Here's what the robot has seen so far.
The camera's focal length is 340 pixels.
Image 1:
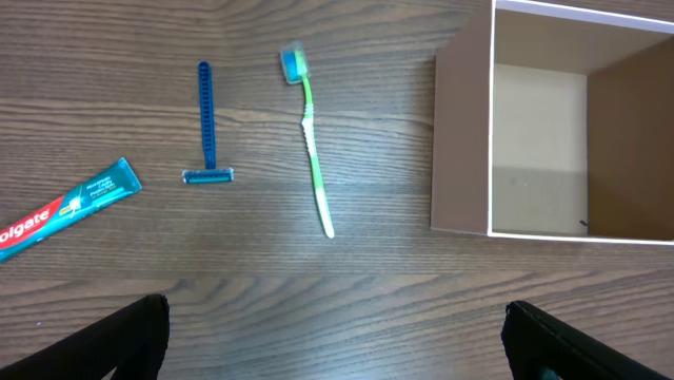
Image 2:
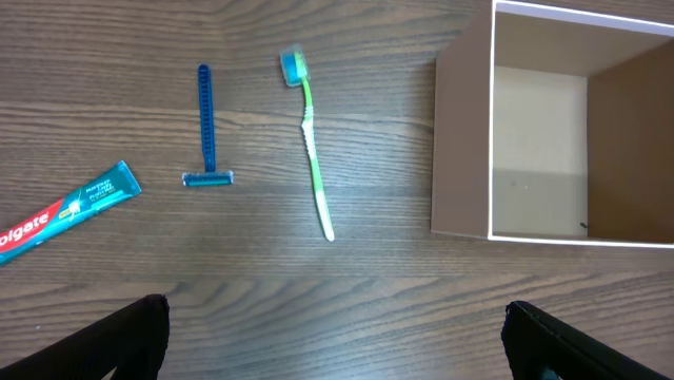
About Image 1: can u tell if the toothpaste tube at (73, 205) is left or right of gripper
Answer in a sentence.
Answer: The toothpaste tube at (73, 205) is positioned to the gripper's left.
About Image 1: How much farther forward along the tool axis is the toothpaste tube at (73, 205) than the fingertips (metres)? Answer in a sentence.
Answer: The remaining forward travel before the fingers are even with the toothpaste tube at (73, 205) is 0.18 m.
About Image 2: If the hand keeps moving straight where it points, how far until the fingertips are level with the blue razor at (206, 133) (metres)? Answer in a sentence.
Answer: Only counting the approach direction, the blue razor at (206, 133) is forward of the fingertip plane by 0.24 m.
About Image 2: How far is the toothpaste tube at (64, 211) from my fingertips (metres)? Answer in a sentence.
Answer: The distance from the fingertips to the toothpaste tube at (64, 211) is 0.30 m.
